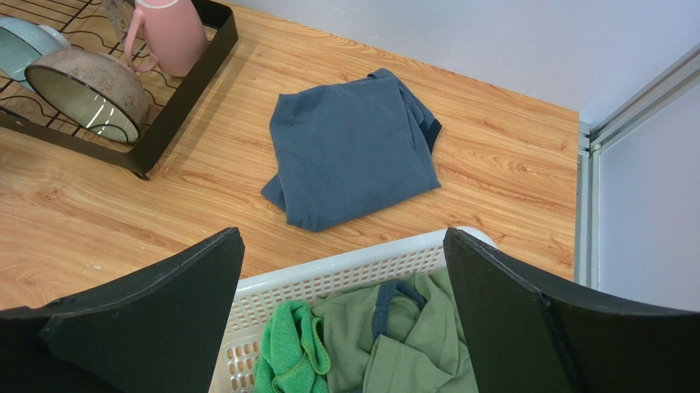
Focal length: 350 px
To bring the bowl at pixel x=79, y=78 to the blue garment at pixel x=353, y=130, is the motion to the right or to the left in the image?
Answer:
right
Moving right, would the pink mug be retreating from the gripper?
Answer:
nope
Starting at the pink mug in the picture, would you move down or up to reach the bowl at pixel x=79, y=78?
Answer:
down
